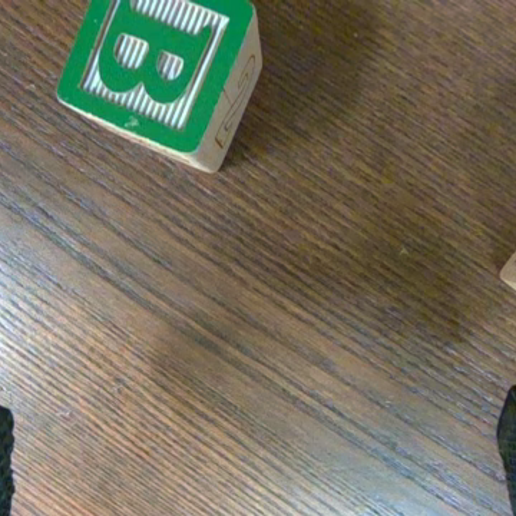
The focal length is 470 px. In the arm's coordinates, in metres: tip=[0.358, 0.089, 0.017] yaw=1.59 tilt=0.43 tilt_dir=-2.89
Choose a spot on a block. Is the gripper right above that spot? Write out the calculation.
Block: at (165, 62)
Spot straight below the gripper: (248, 386)
Offset right in the picture ≈ -0.014 m
Offset up in the picture ≈ 0.070 m
Picture right, in the arm's axes = (cos(yaw), sin(yaw)) = (cos(1.59), sin(1.59)) = (-0.019, 1.000)
Picture up, in the arm's axes = (-sin(yaw), cos(yaw)) = (-1.000, -0.019)
Move = offset right * picture right + offset up * picture up = -0.014 * (-0.019, 1.000) + 0.070 * (-1.000, -0.019) = (-0.070, -0.015) m
Target = tip + move = (0.358, 0.089) + (-0.070, -0.015) = (0.288, 0.074) m
Distance to move = sqrt((-0.070)^2 + (-0.015)^2) = 0.072 m
Lined up (within 0.02 m)? 0.072 >= 0.02, so no
